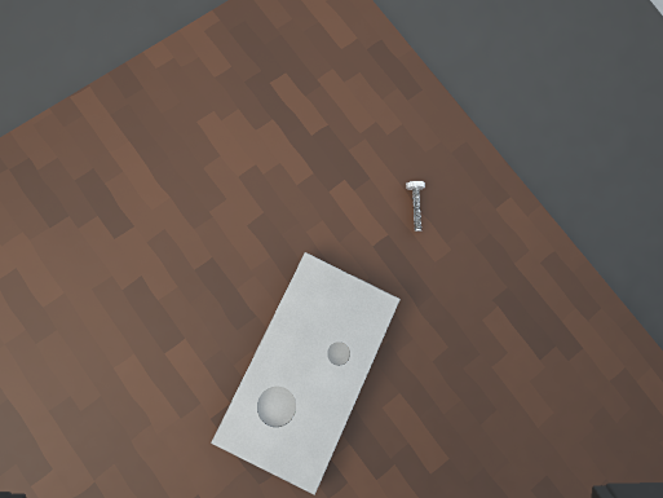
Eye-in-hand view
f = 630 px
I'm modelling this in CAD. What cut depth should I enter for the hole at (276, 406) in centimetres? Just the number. 0.4
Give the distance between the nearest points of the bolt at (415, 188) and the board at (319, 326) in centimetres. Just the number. 3.8
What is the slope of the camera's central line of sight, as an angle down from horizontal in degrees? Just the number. 78
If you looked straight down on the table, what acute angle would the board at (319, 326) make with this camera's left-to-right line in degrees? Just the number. 65
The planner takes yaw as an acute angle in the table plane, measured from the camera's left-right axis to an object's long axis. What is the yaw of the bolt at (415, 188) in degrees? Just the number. 89
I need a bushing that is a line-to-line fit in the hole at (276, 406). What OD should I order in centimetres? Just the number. 1.8
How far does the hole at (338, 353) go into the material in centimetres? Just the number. 0.4
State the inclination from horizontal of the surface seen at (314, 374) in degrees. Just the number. 0
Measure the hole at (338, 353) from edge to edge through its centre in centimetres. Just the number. 1.1
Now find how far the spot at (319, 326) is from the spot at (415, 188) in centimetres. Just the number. 9.0
